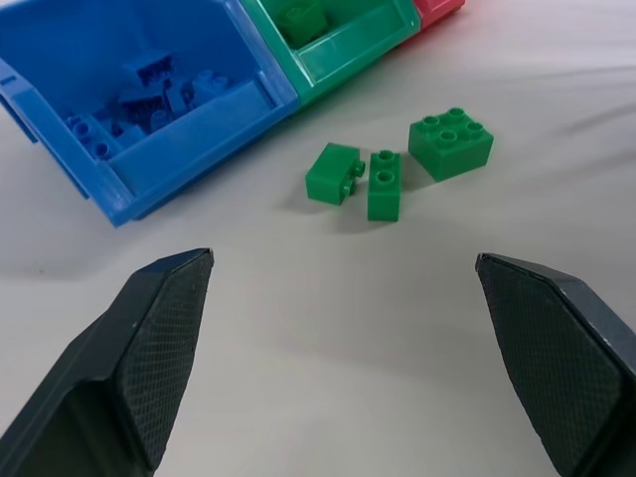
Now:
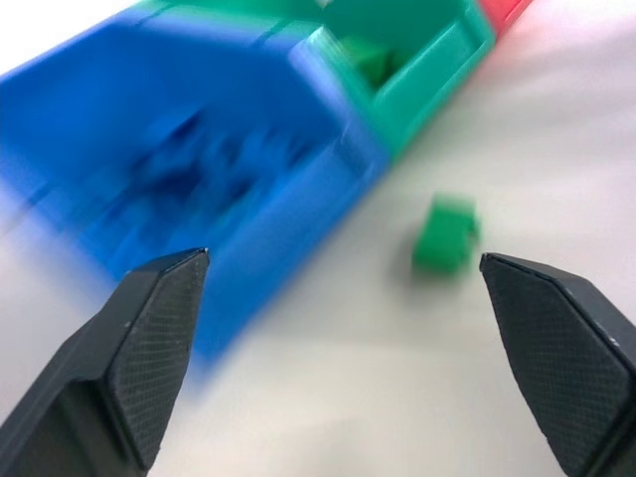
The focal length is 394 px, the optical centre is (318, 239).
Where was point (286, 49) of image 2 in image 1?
[222, 2]
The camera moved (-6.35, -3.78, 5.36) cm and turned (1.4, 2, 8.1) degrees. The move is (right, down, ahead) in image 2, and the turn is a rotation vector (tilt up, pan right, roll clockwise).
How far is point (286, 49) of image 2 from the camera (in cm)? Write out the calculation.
Same point in image 1: (222, 2)
Lens distortion: small
Without the rotation = (222, 2) rotated by (-1.4, -2, -8.1) degrees = (177, 29)
Disparity in x = 177 − 286 = -109 px
Pixels from centre = 177 − 318 = -141 px
Depth = (focal length × move right − pixels from centre × move ahead) ÷ disparity = (394 × (-6.35) − (-141) × 5.36) ÷ (-109) = (-2501.9 − (-755.76)) ÷ (-109) = -1746.14 ÷ (-109) = 16.0 cm
